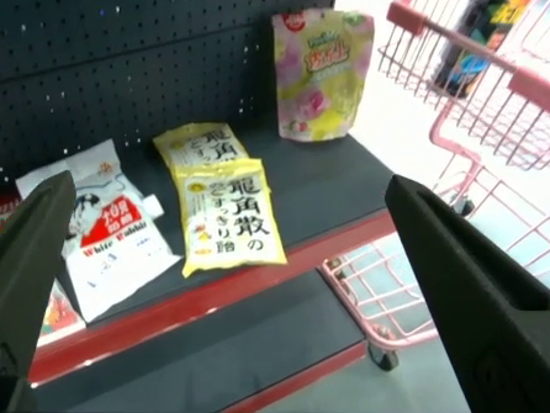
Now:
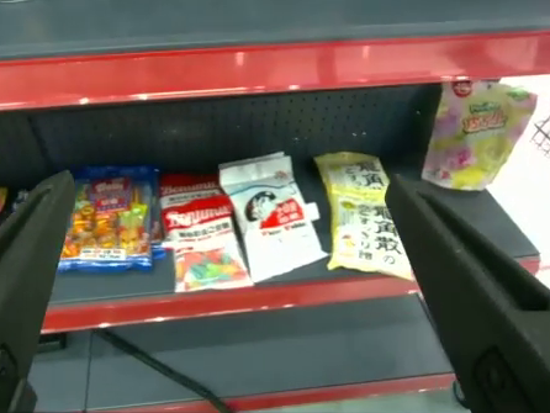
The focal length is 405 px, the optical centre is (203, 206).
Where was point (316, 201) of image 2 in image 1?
[156, 192]
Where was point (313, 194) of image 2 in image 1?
[154, 184]
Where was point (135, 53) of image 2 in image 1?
out of view
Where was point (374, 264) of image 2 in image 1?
[238, 255]
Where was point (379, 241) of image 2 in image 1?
[239, 223]
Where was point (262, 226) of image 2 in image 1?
[83, 243]
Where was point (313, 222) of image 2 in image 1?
[155, 220]
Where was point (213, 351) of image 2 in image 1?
[97, 404]
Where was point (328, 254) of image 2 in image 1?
[181, 257]
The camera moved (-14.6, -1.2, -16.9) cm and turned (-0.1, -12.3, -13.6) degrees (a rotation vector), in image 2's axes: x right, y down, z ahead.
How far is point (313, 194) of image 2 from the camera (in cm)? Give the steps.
Same point in image 1: (154, 184)
Lens distortion: small
Corrected for the turn = (154, 184) rotated by (0.1, 12.3, 13.6) degrees = (247, 183)
Disparity in x = 247 − 313 = -66 px
Pixels from centre = 247 − 203 = 44 px
Depth = (focal length × move right − pixels from centre × move ahead) / disparity = (405 × (-14.6) − 44 × (-16.9)) / (-66) = (-5913 − (-743.6)) / (-66) = -5169.4 / (-66) = 78.3 cm
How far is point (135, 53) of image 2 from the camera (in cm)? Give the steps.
Same point in image 1: out of view, so can't triangulate
Estimated depth ≈ 35.0 cm
